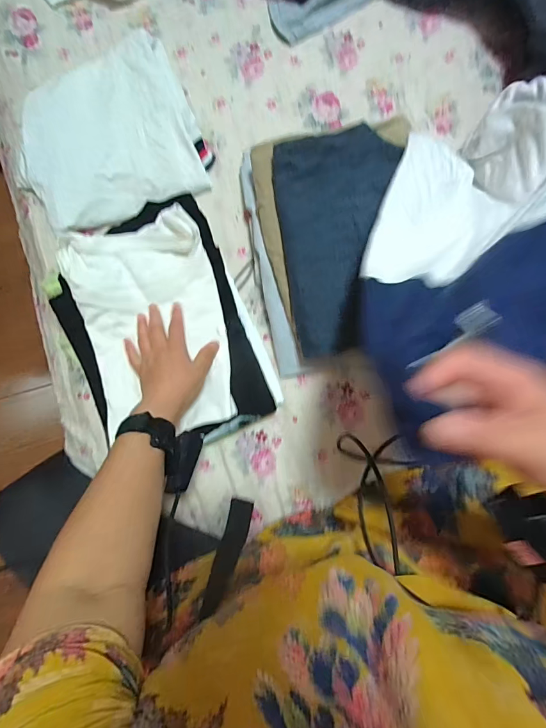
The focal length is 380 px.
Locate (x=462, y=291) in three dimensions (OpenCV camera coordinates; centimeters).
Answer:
(15.2, -5.8, 30.2)

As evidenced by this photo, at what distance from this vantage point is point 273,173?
469mm

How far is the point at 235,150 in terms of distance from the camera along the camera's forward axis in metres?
0.56

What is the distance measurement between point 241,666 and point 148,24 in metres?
0.80

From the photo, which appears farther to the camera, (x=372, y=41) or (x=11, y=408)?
(x=11, y=408)

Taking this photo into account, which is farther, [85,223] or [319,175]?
[85,223]

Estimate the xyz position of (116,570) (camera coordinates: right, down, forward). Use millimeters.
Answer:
(-126, 166, 309)

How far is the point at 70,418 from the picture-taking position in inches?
21.53

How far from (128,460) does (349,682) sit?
0.823 feet

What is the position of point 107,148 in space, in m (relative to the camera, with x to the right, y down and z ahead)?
(-0.234, -0.306, 0.532)

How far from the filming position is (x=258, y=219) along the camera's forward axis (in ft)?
1.65

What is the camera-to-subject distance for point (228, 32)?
22.43 inches

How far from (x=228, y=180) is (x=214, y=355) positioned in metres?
0.26

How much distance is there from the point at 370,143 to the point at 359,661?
1.677ft

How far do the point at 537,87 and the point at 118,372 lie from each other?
624 mm

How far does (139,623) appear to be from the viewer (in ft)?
1.02

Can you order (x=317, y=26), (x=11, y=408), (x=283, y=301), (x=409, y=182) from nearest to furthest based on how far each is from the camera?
(x=409, y=182) < (x=283, y=301) < (x=317, y=26) < (x=11, y=408)

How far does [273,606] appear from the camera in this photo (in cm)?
29.6

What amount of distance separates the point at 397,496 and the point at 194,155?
55.3cm

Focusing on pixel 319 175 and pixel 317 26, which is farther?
pixel 317 26

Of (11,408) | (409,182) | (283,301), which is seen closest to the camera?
(409,182)

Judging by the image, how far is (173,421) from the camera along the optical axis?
1.427 ft

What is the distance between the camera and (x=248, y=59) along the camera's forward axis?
56.9 centimetres
